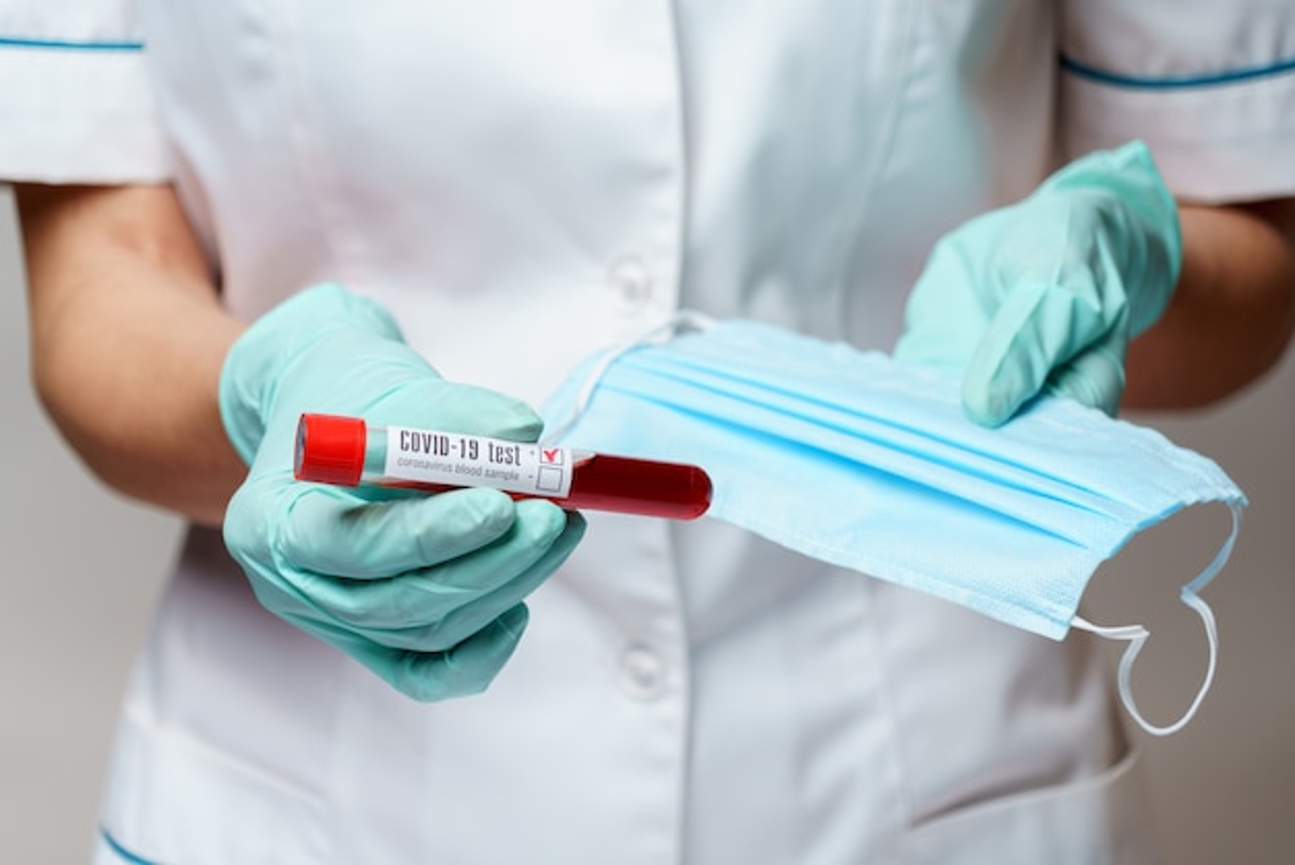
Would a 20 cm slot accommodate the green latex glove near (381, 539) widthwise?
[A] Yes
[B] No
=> [A] Yes
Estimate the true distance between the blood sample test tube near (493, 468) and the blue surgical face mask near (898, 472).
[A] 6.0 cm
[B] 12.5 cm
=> [B] 12.5 cm
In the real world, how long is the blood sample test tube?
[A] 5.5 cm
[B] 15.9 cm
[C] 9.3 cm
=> [C] 9.3 cm
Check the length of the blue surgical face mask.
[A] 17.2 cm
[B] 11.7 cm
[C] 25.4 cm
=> [A] 17.2 cm
